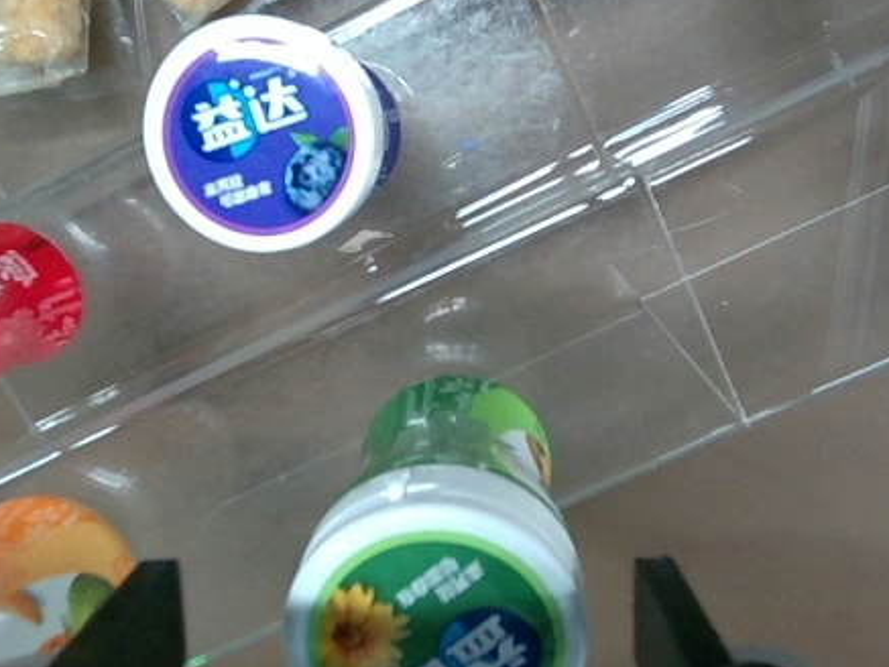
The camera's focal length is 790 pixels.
Before approaching the green gum near (434, 617), the arm must first move 0.5 centimetres right and 0.0 centimetres down.
By my estimate, the green gum near (434, 617) is 13.6 centimetres from the camera.
